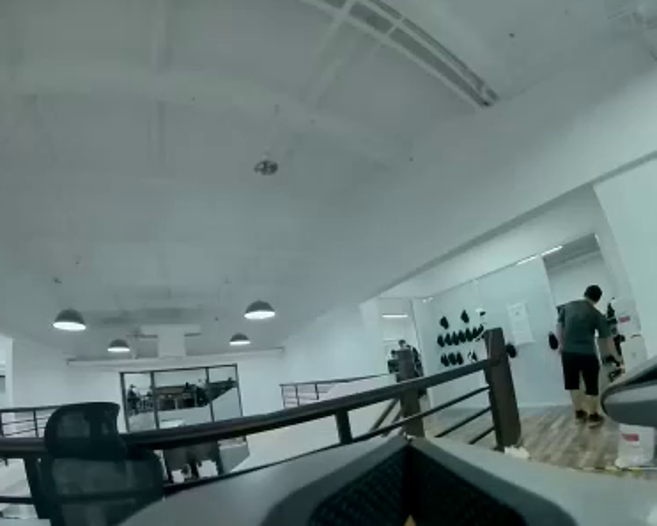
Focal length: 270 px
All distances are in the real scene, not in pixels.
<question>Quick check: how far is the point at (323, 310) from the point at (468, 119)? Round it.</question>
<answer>Best guess: 3.4m.</answer>
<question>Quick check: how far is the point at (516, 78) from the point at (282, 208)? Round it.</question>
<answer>Best guess: 3.1m.</answer>
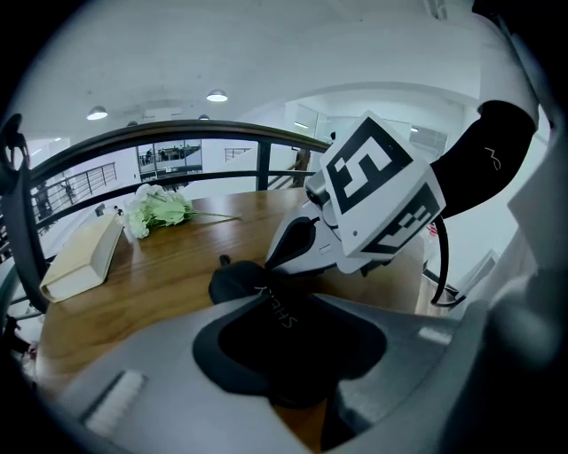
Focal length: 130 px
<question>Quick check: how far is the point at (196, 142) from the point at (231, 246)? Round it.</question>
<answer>Best guess: 5.9m.</answer>
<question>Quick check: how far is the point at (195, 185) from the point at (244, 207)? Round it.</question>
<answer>Best guess: 1.7m.</answer>
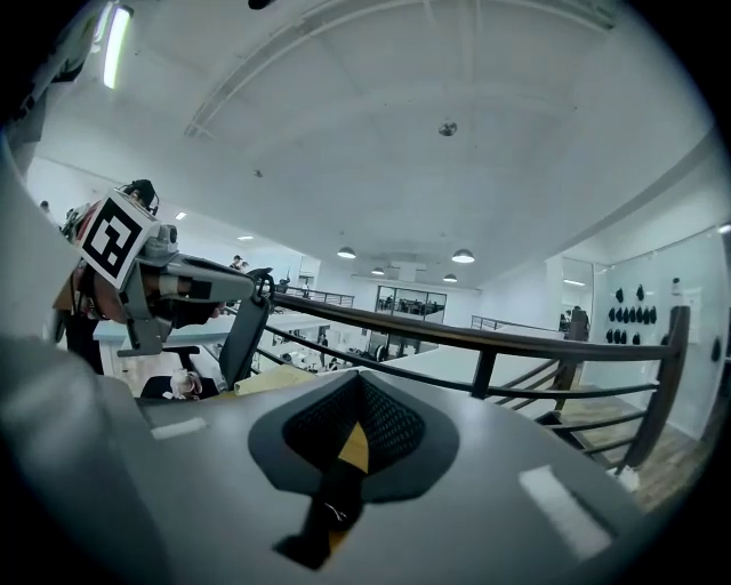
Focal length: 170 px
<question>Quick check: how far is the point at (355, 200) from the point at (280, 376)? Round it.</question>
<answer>Best guess: 3.7m.</answer>
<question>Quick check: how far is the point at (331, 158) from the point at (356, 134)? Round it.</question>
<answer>Best guess: 0.6m.</answer>
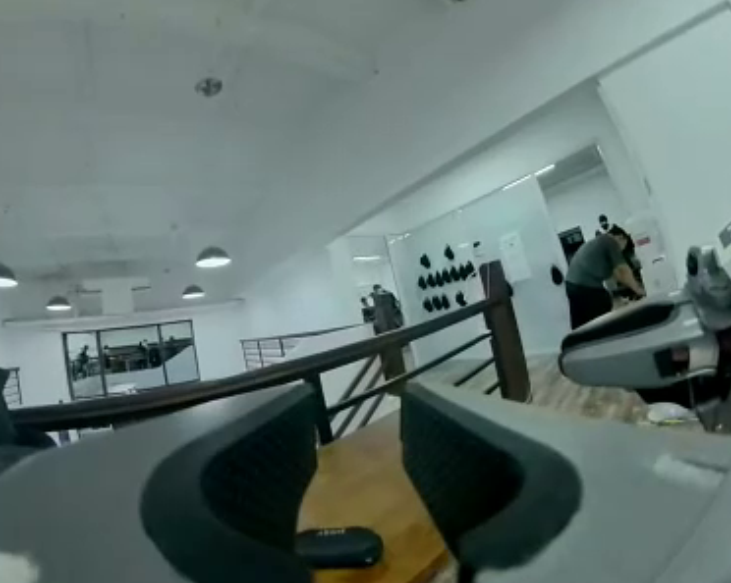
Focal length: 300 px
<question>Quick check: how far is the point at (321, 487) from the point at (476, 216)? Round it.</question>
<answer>Best guess: 4.1m.</answer>
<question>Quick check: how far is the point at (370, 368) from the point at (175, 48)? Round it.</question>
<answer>Best guess: 3.5m.</answer>
